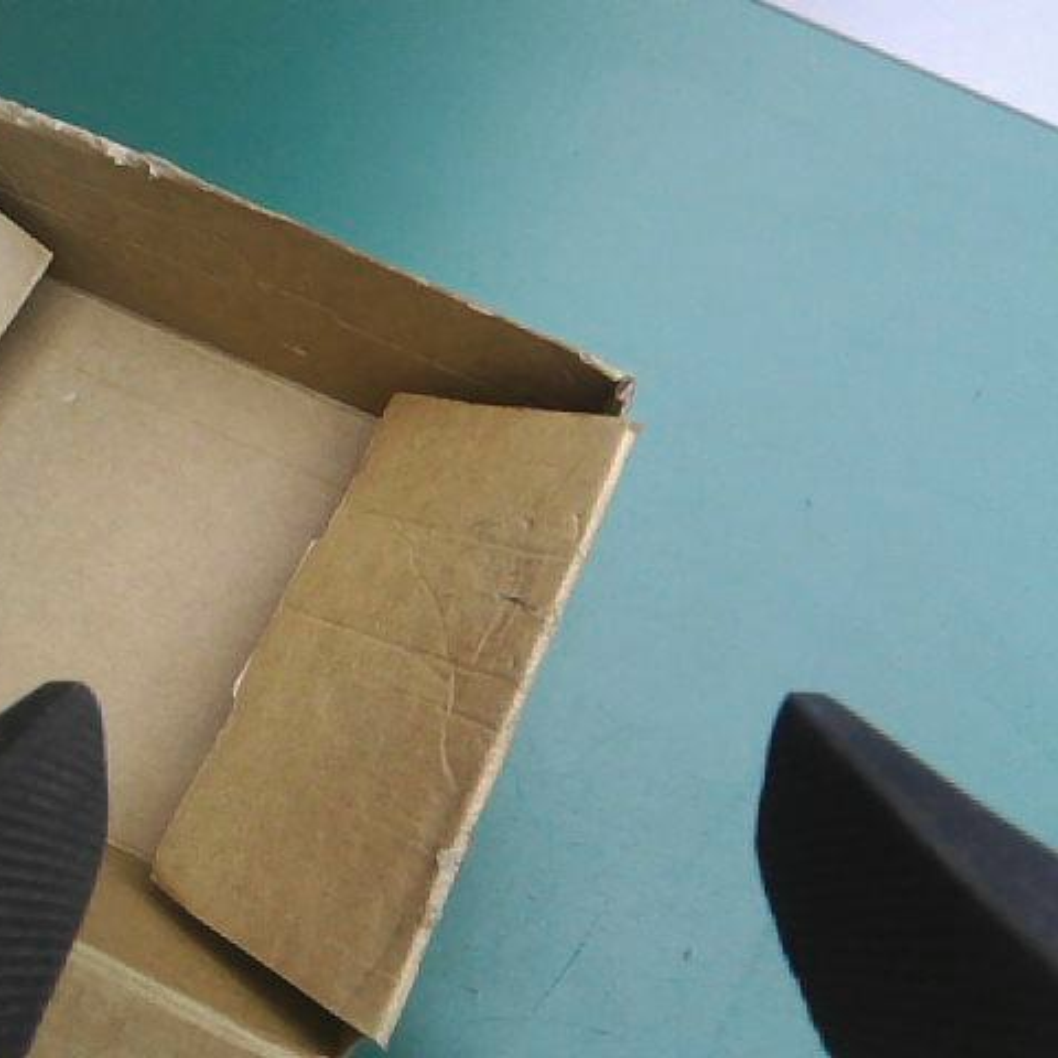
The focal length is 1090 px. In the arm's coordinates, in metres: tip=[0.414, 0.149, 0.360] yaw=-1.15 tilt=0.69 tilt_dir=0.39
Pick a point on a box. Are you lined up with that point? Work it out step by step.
Box: at (69, 417)
Going straight down, the gripper lands at: (407, 811)
Offset right in the picture ≈ -0.130 m
Offset up in the picture ≈ 0.143 m
Picture right, in the arm's axes = (cos(yaw), sin(yaw)) = (cos(-1.15), sin(-1.15)) = (0.408, -0.913)
Picture up, in the arm's axes = (-sin(yaw), cos(yaw)) = (0.913, 0.408)
Move = offset right * picture right + offset up * picture up = -0.130 * (0.408, -0.913) + 0.143 * (0.913, 0.408) = (0.078, 0.177) m
Goal = tip + move = (0.414, 0.149) + (0.078, 0.177) = (0.492, 0.326) m
Length of the move = sqrt(0.078^2 + 0.177^2) = 0.193 m
Lined up (within 0.02 m)? 0.193 >= 0.02, so no
